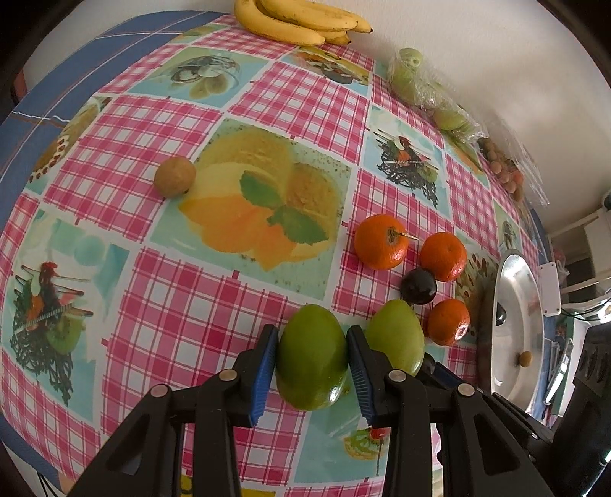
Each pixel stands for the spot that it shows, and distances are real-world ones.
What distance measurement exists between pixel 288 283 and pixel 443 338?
119 mm

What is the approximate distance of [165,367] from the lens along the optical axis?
0.10m

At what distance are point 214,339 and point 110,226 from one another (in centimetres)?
9.7

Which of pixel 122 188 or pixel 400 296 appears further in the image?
pixel 400 296

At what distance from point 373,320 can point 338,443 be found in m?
0.09

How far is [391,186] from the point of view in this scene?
19.2cm

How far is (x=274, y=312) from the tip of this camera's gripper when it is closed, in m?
0.02

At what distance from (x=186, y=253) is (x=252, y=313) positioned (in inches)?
2.04

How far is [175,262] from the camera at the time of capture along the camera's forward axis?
0.12m

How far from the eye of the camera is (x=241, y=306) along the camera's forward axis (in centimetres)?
12.5

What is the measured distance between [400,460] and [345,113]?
261 mm

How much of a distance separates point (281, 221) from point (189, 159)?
80 mm

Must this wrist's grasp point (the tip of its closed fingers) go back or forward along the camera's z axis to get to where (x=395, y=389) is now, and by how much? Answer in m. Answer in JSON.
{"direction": "back", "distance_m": 0.060}

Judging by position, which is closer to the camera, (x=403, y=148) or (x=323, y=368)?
(x=323, y=368)

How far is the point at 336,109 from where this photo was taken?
0.20 metres

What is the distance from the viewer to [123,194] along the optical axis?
0.11m

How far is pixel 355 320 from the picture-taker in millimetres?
148

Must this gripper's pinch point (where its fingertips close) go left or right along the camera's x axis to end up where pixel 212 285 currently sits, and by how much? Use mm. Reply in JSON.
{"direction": "left", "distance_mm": 54}

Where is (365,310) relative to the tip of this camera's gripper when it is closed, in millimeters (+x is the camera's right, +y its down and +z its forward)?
(37, -7, 21)

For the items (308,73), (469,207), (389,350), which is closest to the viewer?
(389,350)

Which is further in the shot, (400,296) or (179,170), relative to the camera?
(400,296)

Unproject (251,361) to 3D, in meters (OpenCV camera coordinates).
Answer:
(-0.023, 0.036, 0.085)

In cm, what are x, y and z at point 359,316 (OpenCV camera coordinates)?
(3.2, 3.1, 14.9)

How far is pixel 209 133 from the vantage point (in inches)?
5.65

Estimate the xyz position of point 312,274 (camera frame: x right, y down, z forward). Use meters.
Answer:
(0.002, 0.003, 0.145)

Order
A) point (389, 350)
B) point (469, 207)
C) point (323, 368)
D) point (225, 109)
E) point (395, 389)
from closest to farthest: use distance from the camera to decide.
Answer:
point (395, 389) → point (323, 368) → point (389, 350) → point (225, 109) → point (469, 207)

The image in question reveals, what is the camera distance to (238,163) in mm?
146
